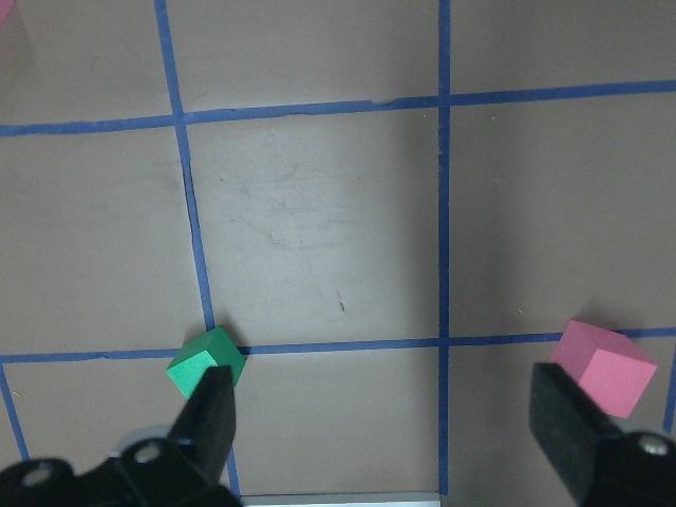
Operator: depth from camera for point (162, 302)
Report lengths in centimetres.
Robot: 49.9 centimeters or so.
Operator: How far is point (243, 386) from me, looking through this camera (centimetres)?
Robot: Point (243, 386) sits about 52.7 centimeters away.
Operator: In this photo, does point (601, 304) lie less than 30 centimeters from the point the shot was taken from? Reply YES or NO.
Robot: NO
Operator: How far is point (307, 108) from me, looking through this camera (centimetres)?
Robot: It's about 43.8 centimeters away.
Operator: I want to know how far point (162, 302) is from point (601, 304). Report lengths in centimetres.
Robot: approx 43.8 centimeters
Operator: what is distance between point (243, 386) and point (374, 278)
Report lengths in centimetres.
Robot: Approximately 18.5 centimeters.
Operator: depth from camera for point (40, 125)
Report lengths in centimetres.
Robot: Roughly 44.9 centimeters.
